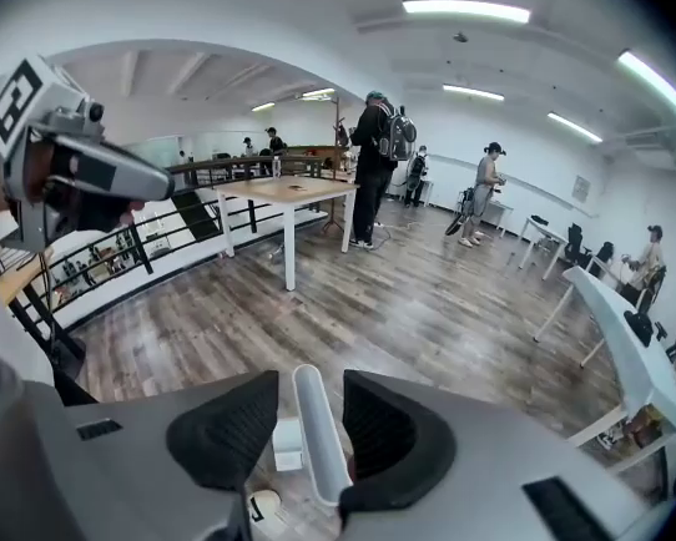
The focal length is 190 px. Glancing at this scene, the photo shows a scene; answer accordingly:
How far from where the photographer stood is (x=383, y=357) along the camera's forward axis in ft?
3.59

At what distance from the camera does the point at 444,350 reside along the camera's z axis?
1172 millimetres

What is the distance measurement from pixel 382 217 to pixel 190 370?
11.871ft

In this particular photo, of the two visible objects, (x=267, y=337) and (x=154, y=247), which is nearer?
(x=267, y=337)

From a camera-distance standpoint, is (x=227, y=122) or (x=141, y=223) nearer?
(x=141, y=223)

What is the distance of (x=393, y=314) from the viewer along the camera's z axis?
4.662 ft

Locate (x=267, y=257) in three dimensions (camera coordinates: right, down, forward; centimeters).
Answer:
(-74.8, -14.5, 192.0)

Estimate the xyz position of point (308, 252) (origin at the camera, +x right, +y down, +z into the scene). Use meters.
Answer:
(-0.326, -0.205, 2.094)

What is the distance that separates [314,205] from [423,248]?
6.233 ft

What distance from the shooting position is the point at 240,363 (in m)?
0.92

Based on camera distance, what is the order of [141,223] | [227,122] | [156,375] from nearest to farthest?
[156,375] < [141,223] < [227,122]

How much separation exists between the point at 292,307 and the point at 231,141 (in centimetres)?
632.3

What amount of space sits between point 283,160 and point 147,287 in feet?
6.89

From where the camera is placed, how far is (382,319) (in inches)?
53.73

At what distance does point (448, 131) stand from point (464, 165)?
99.3 centimetres

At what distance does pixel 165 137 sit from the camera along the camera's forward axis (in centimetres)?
372.0

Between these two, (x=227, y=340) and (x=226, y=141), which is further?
(x=226, y=141)

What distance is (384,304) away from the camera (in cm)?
150.2

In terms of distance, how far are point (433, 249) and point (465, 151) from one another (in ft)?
12.63

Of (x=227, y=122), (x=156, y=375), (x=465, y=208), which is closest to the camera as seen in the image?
(x=156, y=375)

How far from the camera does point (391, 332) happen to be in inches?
50.00

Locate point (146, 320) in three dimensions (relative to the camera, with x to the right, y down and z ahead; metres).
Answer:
(-1.442, 0.378, 0.978)

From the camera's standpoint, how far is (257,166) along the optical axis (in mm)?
3656
